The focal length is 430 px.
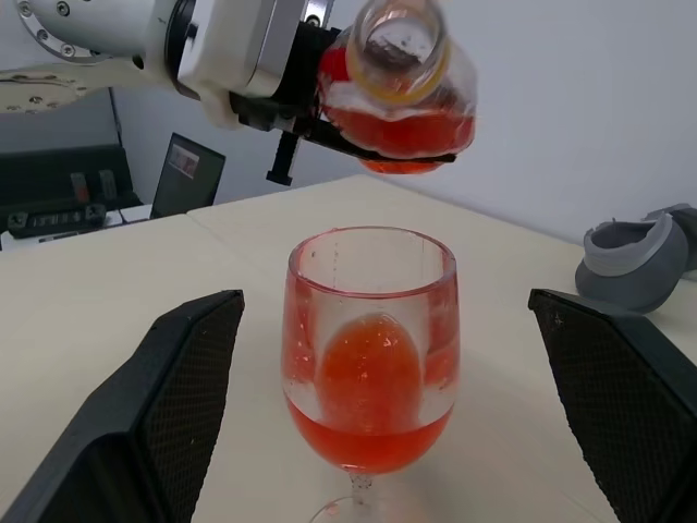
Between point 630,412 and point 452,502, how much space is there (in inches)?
8.90

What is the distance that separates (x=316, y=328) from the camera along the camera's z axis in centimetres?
15.4

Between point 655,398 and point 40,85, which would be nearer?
point 655,398

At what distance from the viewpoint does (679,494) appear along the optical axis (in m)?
0.06

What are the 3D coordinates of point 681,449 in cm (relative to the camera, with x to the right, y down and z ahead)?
(4.8, 2.7, 6.1)

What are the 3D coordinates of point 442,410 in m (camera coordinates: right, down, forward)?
(0.038, 0.058, 0.168)

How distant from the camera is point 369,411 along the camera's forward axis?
0.15 metres

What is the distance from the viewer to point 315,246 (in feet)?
0.59

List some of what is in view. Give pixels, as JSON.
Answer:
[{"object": "glass bowl", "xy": [368, 421]}]

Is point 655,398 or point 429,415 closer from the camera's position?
point 655,398

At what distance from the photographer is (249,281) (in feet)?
1.70

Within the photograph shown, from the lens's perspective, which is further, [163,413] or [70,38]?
[70,38]

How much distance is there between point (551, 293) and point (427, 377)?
0.07 metres

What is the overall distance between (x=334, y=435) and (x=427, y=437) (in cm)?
3.6

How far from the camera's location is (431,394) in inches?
6.38

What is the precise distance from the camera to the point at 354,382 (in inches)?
5.99

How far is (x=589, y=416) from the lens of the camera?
8.0 centimetres
